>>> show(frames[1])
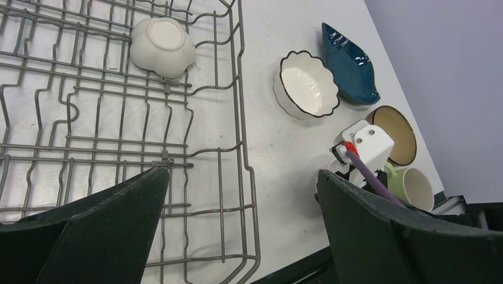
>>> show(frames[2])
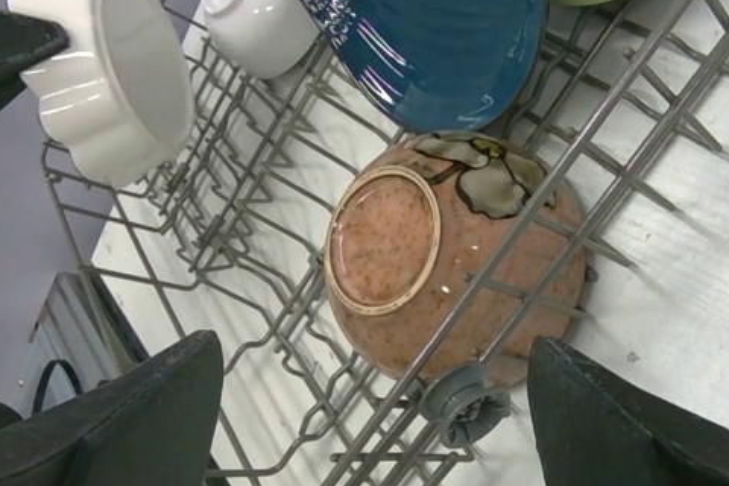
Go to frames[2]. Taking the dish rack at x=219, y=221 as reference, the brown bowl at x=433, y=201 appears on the right side in the photo.
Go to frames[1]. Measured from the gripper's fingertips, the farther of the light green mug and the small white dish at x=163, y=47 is the light green mug.
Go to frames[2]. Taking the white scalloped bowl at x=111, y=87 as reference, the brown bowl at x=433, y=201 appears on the right side in the photo.
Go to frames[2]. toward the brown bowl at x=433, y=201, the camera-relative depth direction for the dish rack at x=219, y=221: closer
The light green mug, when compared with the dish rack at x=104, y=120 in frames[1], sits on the right.
